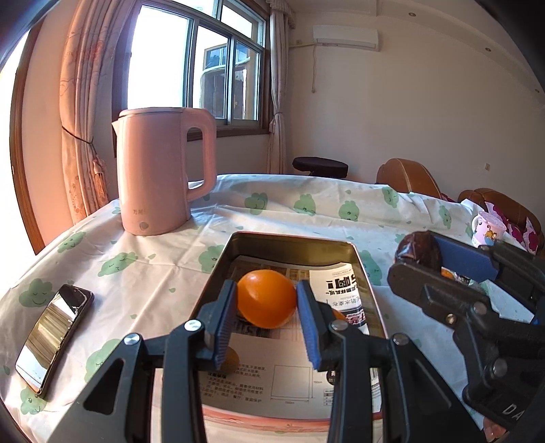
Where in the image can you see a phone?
(53, 336)

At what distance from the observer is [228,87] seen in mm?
1484

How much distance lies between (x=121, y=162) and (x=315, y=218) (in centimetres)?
35.7

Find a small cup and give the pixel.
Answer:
(488, 228)

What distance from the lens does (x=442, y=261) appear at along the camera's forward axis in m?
0.089

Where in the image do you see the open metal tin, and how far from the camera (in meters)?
[290, 240], 0.250 meters

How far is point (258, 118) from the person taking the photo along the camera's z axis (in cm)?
204.6

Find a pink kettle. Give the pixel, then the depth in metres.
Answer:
[164, 170], 0.296 metres

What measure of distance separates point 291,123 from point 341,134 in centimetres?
64.2

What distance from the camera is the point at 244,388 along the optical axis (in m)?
0.126

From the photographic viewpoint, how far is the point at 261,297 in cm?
11.0

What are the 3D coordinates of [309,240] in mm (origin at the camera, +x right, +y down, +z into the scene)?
(51, 9, 246)

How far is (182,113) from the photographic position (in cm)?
27.9

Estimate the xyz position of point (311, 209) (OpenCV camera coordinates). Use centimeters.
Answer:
(8.8, -4.7, 40.6)

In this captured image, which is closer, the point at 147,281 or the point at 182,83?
the point at 147,281

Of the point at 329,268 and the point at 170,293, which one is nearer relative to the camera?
the point at 170,293

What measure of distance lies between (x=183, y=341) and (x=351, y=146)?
102.19 inches

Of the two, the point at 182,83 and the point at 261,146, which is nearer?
the point at 182,83

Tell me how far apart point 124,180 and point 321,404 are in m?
0.384

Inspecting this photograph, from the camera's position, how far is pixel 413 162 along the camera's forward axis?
1254mm

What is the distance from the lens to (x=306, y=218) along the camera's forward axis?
377mm
